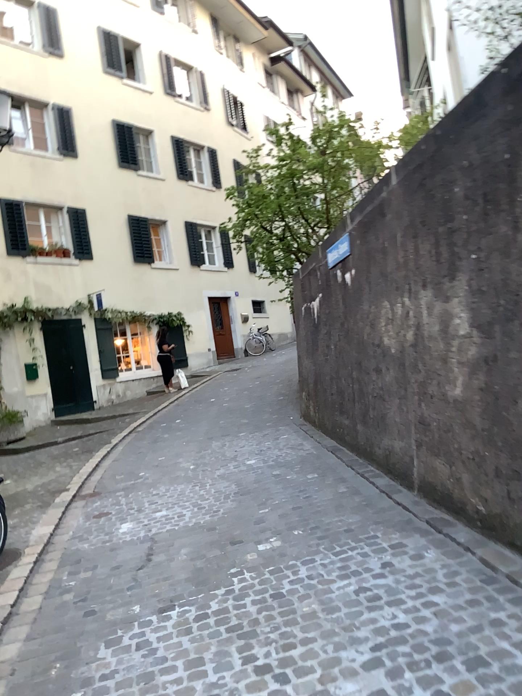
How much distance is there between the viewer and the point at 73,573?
3779mm

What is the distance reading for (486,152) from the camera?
10.1ft

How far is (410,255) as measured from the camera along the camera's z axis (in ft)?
13.7

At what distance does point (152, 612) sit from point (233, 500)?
1.81 meters

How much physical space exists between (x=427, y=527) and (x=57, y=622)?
2.22 meters

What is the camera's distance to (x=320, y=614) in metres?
2.77

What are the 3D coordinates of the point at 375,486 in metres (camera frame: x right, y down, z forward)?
(0.92, 1.16, 4.59)

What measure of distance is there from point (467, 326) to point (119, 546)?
2.83m

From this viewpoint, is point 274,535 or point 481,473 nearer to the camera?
point 481,473

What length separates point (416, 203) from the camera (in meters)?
4.05

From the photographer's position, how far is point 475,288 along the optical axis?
3309mm

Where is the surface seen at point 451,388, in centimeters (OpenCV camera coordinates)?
(120, 30, 363)

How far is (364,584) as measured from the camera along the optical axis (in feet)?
9.82

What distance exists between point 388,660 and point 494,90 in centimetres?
277

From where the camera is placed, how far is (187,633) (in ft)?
9.12

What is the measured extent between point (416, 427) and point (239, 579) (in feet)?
5.56

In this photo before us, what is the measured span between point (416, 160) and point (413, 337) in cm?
124

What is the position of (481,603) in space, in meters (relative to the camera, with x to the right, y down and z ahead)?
(1.02, 1.21, 2.66)

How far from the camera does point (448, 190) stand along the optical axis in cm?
358
